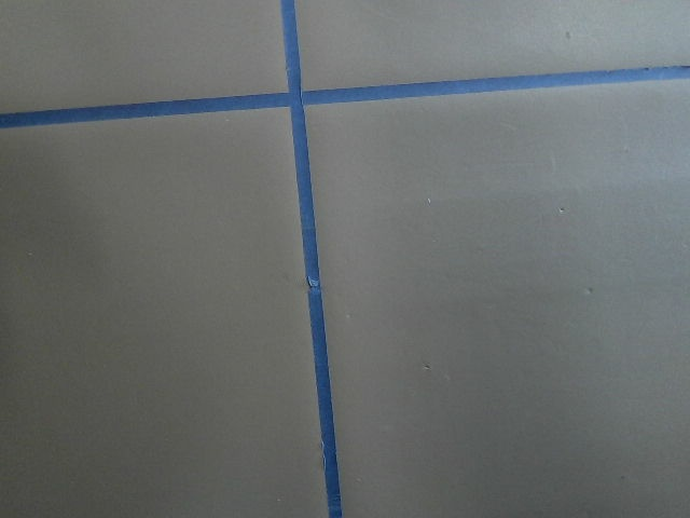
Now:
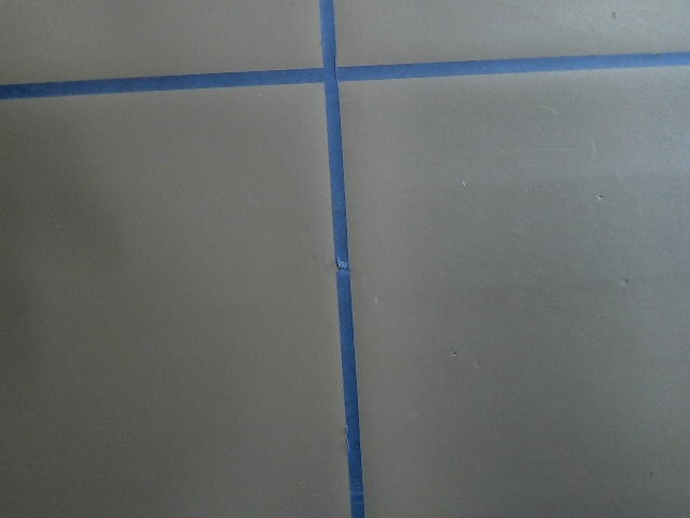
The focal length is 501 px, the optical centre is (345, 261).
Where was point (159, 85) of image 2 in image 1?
[127, 113]
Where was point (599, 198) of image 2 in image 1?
[561, 210]
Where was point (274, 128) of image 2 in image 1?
[242, 152]
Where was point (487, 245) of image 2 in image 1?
[454, 260]
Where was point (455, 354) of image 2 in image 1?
[427, 367]
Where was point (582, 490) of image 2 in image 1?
[556, 496]
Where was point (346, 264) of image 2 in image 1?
[317, 283]
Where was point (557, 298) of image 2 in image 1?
[524, 309]
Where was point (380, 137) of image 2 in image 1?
[346, 158]
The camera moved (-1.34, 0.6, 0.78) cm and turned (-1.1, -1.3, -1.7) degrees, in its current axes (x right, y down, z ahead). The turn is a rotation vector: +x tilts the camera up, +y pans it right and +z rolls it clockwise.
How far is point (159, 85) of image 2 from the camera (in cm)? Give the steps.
In image 1: (127, 113)
Lens distortion: small
Corrected for the turn = (127, 113) rotated by (1.1, 1.3, 1.7) degrees = (144, 98)
Shift in x = 144 - 159 = -15 px
Pixels from centre = 144 - 345 = -201 px
Depth = (focal length · move right - pixels from centre · move ahead) / shift = (501 · (-1.34) - (-201) · 0.78) / (-15) = (-671.34 - (-156.78)) / (-15) = -514.56 / (-15) = 34.3 cm
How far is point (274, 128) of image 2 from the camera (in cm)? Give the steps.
In image 1: (242, 152)
Lens distortion: small
Corrected for the turn = (242, 152) rotated by (1.1, 1.3, 1.7) degrees = (257, 140)
Shift in x = 257 - 274 = -17 px
Pixels from centre = 257 - 345 = -88 px
Depth = (focal length · move right - pixels from centre · move ahead) / shift = (501 · (-1.34) - (-88) · 0.78) / (-17) = (-671.34 - (-68.64)) / (-17) = -602.7 / (-17) = 35.5 cm
